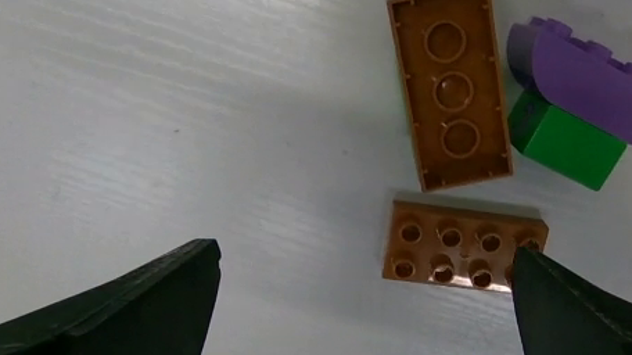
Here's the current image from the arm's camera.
**Would a sideways shift to the camera's right take the gripper toward or away from the green brick at (x=552, y=136)?**
toward

**Counting the orange-brown lego at (x=444, y=28) and the green brick at (x=552, y=136), how many lie further right in the image than the green brick at (x=552, y=136): none or one?**
none

